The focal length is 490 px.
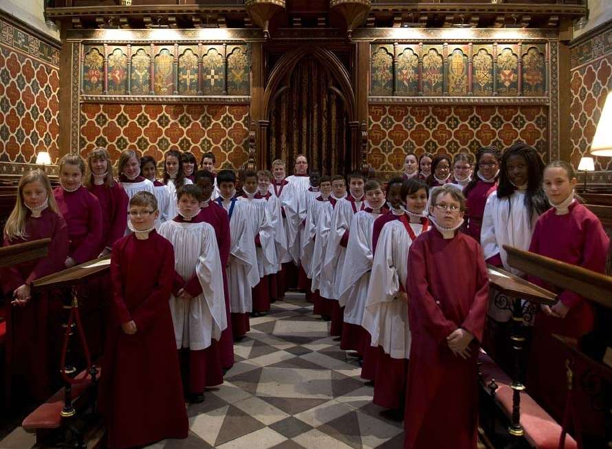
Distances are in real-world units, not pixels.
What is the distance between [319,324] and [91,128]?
6.21m

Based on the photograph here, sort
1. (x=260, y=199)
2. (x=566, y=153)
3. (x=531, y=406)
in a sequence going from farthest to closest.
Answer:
1. (x=566, y=153)
2. (x=260, y=199)
3. (x=531, y=406)

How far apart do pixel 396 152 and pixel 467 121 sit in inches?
57.2

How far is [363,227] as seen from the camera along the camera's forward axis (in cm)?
470

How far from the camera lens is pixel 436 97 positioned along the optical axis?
30.1ft

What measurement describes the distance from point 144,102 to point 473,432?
853cm

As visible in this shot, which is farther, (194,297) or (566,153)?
(566,153)

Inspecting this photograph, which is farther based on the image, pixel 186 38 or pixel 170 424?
pixel 186 38

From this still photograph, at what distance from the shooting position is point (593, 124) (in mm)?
8406

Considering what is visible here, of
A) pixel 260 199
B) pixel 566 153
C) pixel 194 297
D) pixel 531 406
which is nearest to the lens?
pixel 531 406

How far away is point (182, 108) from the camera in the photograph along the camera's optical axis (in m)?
9.41

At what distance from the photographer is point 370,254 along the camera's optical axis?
4.52m

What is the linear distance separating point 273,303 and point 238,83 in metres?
4.45

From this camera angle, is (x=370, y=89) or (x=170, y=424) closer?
(x=170, y=424)

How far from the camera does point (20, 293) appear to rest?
139 inches

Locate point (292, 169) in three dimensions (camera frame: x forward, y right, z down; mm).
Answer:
(9953, -274, -1126)

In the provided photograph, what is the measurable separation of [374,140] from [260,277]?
4.11m

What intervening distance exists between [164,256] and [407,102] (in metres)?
7.08

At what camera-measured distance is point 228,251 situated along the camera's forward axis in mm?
4383

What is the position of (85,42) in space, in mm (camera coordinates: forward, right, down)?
(9375, -4248, -3512)

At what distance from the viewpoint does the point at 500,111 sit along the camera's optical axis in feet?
30.1

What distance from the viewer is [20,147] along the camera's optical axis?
8266 mm

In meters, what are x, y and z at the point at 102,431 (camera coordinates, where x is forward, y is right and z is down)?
(3.21, -1.35, 1.37)
